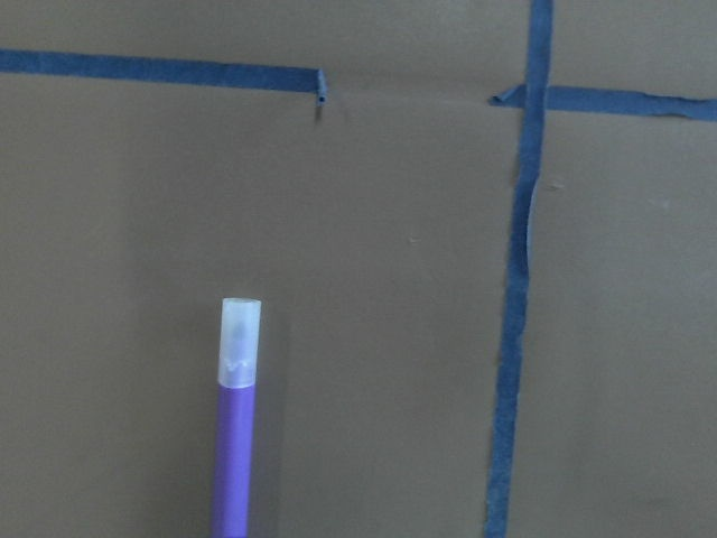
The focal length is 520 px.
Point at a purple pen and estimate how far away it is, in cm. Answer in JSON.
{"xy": [236, 460], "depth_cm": 21.8}
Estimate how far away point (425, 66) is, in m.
0.206
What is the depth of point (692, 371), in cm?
22.0
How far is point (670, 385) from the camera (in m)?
0.221
